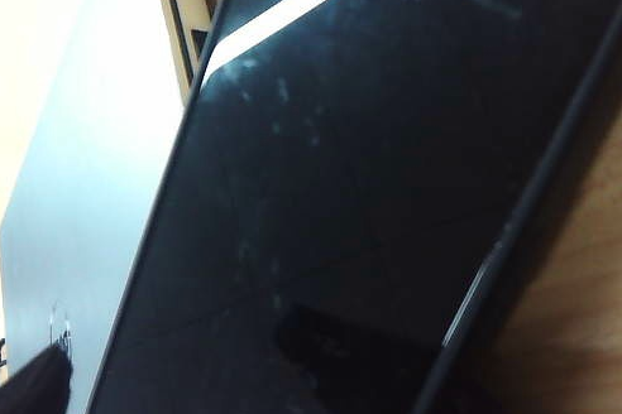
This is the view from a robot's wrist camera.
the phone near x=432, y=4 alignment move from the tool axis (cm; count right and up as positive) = [2.7, 5.5]
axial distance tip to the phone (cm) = 2.1
